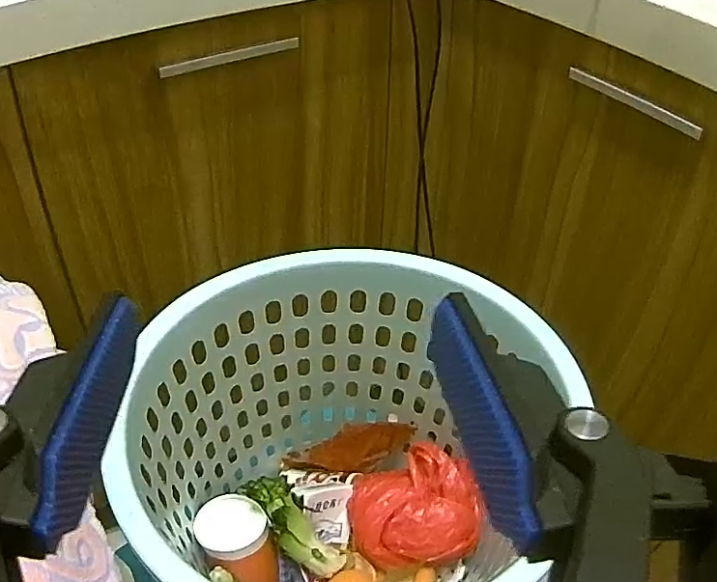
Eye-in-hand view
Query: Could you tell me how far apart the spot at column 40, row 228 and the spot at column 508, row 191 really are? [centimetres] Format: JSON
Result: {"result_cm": 48.5}
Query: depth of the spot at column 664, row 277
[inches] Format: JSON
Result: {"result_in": 19.8}
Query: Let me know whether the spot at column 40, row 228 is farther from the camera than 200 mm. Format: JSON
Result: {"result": true}
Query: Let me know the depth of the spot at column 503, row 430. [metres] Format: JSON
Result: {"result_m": 0.083}
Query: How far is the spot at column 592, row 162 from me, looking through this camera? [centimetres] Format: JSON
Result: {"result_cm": 52.3}
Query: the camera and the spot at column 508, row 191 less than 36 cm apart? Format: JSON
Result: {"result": false}
